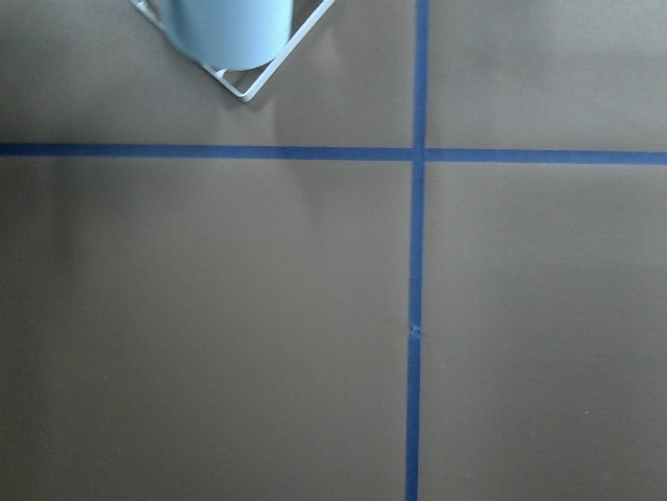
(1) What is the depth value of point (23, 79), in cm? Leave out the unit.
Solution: 36
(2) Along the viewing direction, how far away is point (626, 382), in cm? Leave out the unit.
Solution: 37
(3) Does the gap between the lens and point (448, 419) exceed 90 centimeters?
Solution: no
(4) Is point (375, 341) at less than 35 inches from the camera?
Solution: yes
